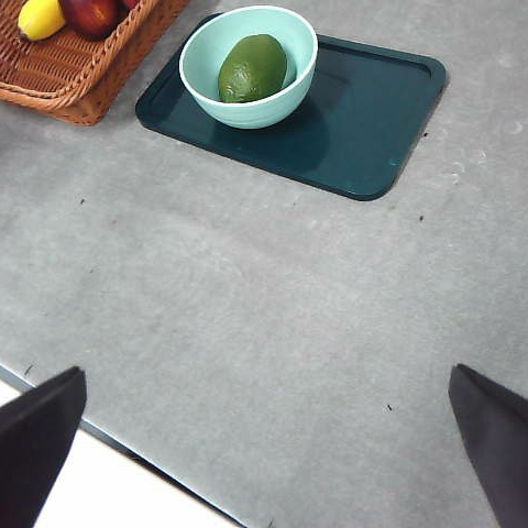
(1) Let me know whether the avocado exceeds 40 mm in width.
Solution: Yes
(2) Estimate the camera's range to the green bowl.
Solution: 403 mm
